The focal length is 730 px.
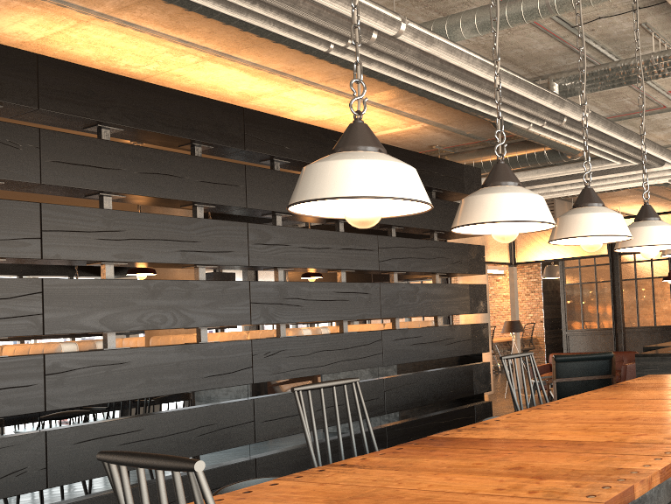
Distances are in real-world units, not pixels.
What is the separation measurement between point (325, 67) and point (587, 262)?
8.14 meters

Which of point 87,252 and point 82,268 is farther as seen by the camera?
point 82,268

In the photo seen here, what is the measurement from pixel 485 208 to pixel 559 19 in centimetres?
266

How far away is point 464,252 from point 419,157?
3.32ft

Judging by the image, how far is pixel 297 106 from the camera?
6.60 m

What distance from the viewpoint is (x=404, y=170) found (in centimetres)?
188

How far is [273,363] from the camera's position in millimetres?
5339

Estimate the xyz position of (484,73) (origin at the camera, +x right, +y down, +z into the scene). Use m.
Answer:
(0.85, -1.07, 4.34)

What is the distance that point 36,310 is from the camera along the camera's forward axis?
4394 millimetres

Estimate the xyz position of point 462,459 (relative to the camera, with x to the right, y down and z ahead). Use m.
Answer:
(0.40, 0.69, 2.41)

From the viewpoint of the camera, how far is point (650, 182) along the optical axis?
792cm

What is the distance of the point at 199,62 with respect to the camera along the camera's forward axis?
5.63 meters

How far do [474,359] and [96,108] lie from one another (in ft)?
12.6

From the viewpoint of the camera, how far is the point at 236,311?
519cm

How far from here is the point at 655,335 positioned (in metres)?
11.3

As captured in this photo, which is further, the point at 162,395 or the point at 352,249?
the point at 352,249

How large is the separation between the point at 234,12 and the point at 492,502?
274cm

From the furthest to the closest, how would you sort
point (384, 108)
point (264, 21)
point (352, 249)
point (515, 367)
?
point (384, 108) > point (352, 249) > point (515, 367) > point (264, 21)

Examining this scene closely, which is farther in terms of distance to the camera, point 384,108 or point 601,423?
point 384,108

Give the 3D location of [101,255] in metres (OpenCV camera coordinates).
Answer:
(-1.19, 0.03, 4.65)

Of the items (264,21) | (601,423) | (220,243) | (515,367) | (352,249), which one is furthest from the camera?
(352,249)

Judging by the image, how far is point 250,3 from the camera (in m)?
3.66

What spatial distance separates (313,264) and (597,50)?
255 centimetres
